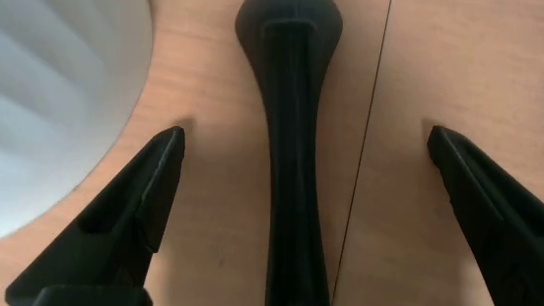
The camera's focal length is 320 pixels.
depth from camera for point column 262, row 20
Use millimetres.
135
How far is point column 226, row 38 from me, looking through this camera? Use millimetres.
151
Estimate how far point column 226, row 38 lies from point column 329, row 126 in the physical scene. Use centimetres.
6.4
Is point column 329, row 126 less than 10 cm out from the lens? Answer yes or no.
no
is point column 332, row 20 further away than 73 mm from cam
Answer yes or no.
yes
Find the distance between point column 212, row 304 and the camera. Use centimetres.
13.3
